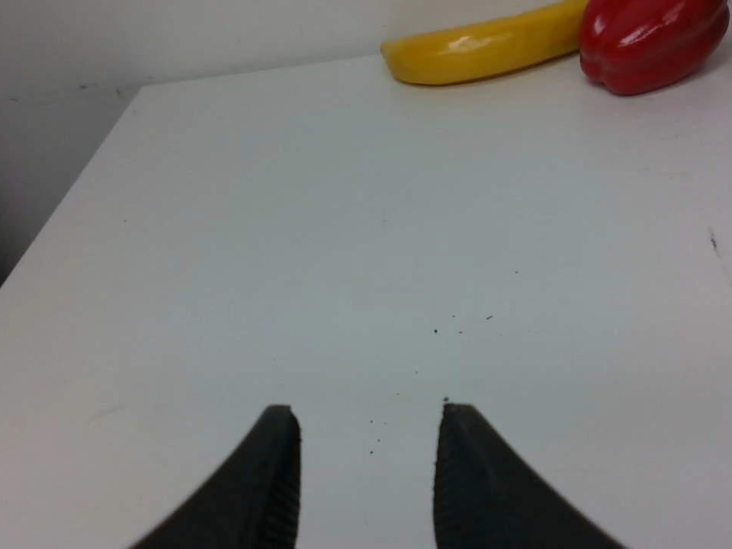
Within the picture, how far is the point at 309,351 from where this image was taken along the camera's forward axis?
1.045 feet

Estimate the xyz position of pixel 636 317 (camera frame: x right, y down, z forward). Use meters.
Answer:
(0.117, 0.019, 0.302)

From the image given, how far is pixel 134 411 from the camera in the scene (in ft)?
1.015

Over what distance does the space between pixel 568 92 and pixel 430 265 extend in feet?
0.587

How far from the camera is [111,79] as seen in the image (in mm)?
571

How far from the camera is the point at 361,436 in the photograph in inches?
11.00

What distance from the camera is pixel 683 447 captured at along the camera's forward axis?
0.253m

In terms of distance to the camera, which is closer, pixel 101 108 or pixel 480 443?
pixel 480 443

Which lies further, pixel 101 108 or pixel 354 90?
pixel 101 108

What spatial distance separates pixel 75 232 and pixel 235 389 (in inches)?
7.31

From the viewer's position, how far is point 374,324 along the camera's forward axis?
32.5cm

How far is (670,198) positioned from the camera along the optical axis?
35.6 centimetres

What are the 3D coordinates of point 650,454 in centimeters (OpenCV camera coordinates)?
(10.3, 6.5, 25.3)

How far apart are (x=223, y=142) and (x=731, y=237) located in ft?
1.045

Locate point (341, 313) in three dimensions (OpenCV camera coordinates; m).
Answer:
(-0.012, 0.019, 0.334)

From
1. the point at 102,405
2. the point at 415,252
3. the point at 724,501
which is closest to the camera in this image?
the point at 724,501

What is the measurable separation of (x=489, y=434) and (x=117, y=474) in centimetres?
22.7

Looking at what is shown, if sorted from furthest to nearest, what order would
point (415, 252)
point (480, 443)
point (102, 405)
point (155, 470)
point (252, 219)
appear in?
point (252, 219), point (415, 252), point (102, 405), point (155, 470), point (480, 443)

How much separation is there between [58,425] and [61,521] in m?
0.052

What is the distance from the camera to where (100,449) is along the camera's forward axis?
0.297 m

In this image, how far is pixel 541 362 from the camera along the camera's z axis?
11.49 inches

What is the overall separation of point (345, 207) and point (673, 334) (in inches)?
7.37

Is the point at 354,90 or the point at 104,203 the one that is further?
the point at 354,90
